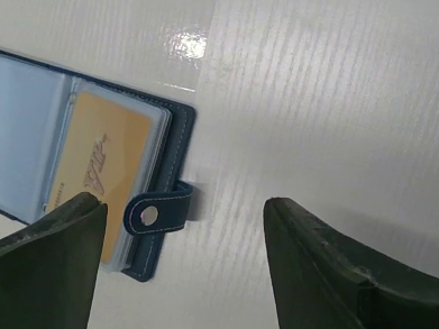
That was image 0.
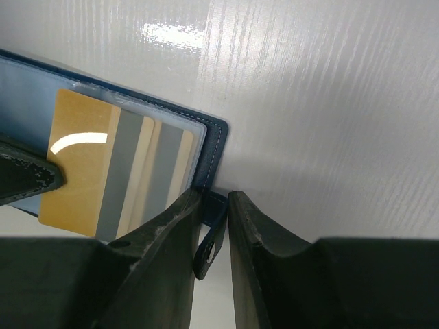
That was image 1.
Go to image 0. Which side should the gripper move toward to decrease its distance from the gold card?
left
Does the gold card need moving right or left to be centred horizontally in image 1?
right
